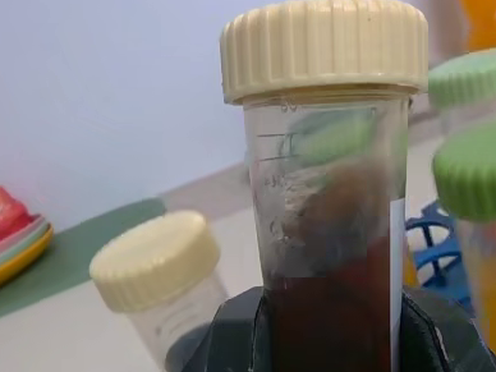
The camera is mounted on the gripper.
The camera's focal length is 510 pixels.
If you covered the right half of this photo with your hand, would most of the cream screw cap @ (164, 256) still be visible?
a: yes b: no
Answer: a
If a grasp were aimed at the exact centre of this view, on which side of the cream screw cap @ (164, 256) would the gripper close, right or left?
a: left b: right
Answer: b
